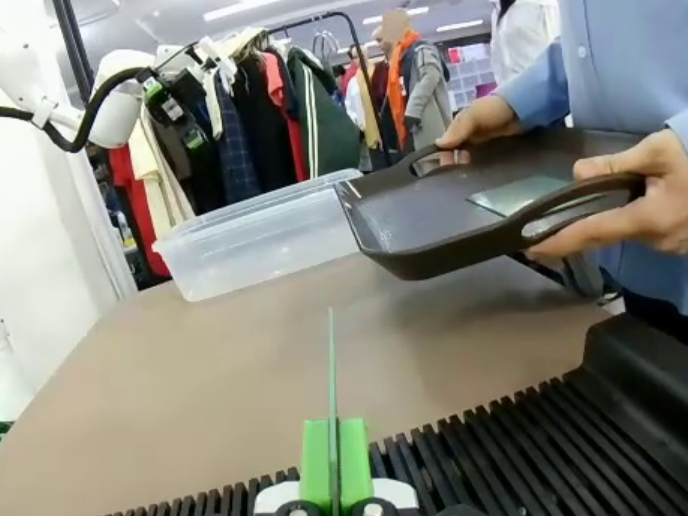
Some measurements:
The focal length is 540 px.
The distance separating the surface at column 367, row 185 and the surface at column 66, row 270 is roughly 5 ft.
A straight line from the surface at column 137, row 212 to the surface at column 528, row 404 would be 7 ft long.
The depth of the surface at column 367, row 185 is 2 ft.
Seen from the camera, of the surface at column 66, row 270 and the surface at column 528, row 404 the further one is the surface at column 66, row 270.
